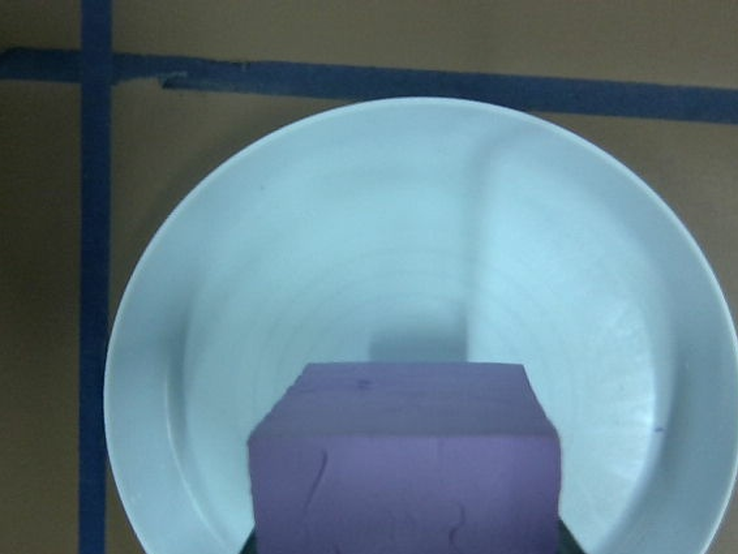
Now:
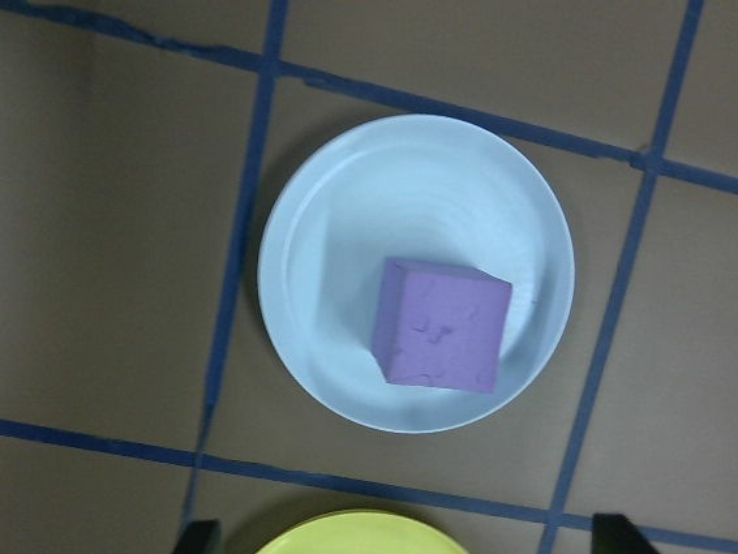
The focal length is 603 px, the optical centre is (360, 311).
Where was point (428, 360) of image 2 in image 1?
out of view
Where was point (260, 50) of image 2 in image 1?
[77, 42]
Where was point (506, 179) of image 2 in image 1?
[569, 198]
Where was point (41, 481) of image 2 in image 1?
out of view
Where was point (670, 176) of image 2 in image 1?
out of view
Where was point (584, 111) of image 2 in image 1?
[721, 33]
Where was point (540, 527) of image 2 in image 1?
out of view
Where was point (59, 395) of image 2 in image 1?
out of view
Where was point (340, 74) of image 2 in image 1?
[221, 57]
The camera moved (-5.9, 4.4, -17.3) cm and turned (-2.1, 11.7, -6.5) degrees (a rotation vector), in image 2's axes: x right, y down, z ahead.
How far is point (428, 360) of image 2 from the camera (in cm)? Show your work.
In image 1: out of view, so can't triangulate
Depth ≈ 31.4 cm
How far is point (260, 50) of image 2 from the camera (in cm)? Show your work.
In image 1: (77, 42)
Lens distortion: small
Without the rotation = (77, 42) rotated by (2.1, -11.7, 6.5) degrees = (-59, -64)
Shift in x = -59 - 260 = -319 px
Pixels from centre = -59 - 360 = -419 px
Depth = (focal length · move right - pixels from centre · move ahead) / shift = (603 · (-5.9) - (-419) · (-17.3)) / (-319) = (-3557.7 - 7248.7) / (-319) = -10806.4 / (-319) = 33.9 cm
